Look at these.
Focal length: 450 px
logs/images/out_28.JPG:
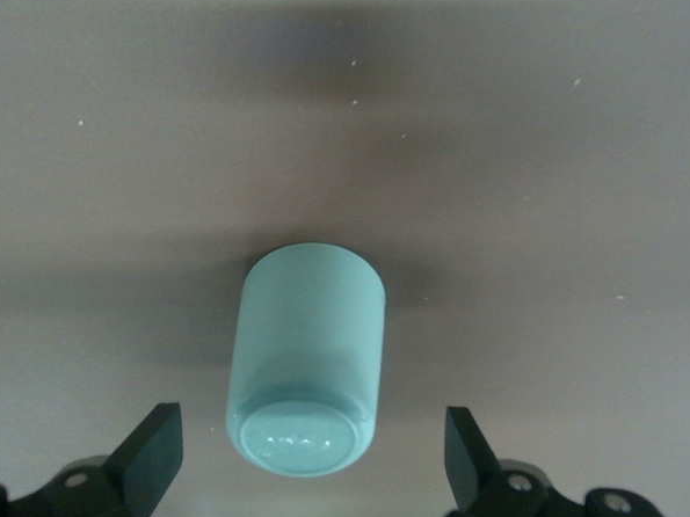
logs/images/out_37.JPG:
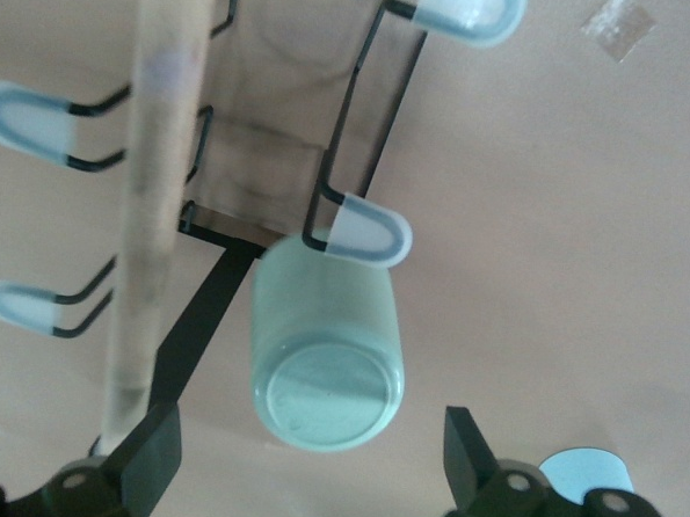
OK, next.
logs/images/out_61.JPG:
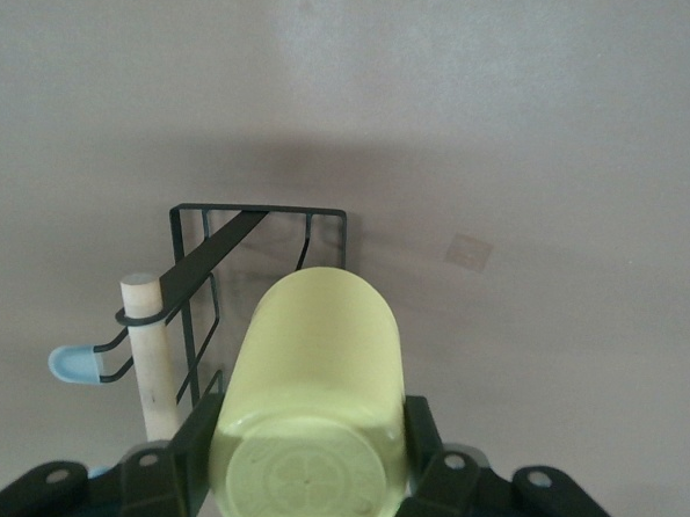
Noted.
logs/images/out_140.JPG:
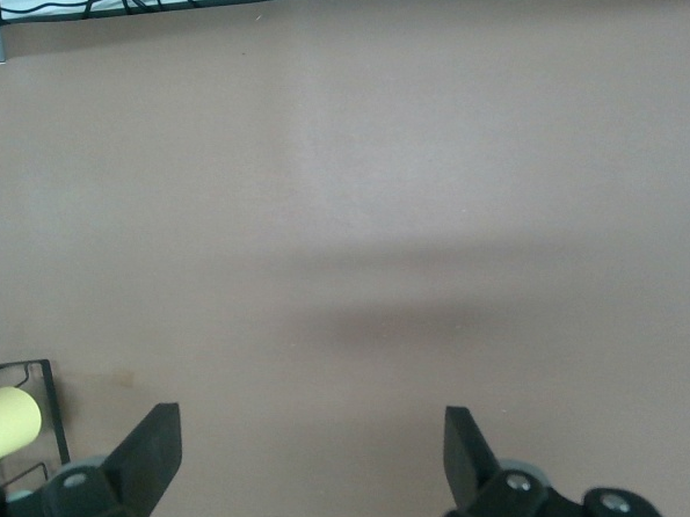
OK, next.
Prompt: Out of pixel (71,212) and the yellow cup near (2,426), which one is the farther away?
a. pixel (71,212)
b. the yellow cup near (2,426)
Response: a

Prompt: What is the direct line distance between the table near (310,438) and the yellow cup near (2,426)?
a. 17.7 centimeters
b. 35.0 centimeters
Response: b

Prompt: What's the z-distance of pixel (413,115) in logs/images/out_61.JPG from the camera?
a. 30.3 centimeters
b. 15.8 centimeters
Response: a

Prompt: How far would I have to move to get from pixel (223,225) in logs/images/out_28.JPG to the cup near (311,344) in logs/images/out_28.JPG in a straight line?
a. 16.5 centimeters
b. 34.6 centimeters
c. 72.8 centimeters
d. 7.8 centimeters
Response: d

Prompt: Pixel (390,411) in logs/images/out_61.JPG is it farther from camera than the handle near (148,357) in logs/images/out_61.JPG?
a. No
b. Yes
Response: a

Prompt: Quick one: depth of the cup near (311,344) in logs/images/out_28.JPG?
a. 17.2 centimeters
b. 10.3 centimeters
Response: a

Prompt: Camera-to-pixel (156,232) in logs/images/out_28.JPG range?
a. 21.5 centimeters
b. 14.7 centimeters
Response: a

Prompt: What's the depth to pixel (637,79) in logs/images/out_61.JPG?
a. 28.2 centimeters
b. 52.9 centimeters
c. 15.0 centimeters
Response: a

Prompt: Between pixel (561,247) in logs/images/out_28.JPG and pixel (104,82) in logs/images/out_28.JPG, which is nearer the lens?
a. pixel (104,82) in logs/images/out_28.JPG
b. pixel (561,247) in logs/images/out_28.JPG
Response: a

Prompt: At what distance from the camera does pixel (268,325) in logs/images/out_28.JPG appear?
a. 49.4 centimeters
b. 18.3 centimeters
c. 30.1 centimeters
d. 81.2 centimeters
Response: b

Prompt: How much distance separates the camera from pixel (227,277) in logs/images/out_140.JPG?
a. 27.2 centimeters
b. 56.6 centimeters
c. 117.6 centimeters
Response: b

